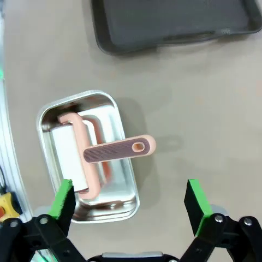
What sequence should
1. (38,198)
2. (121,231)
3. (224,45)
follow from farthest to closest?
(38,198), (121,231), (224,45)

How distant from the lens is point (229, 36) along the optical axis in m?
0.279

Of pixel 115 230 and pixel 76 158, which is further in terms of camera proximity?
pixel 115 230

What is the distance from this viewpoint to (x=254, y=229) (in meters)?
0.076

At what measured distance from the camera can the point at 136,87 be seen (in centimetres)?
31.0

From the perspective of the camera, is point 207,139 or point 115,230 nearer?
point 207,139

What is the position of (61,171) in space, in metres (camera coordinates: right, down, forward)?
(-0.111, 0.064, 0.297)

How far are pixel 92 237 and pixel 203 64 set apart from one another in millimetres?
364

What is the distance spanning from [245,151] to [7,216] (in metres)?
0.630

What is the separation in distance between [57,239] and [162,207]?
259 mm

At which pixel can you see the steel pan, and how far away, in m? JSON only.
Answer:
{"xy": [114, 199], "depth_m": 0.315}

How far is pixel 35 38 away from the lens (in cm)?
33.9

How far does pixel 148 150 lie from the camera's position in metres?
0.219

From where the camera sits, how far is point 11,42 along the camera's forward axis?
13.80 inches

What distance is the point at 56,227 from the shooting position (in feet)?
0.270

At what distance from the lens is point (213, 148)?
0.291 meters

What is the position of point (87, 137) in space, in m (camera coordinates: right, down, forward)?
(-0.065, 0.009, 0.290)

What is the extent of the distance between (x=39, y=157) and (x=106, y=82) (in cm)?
18.9
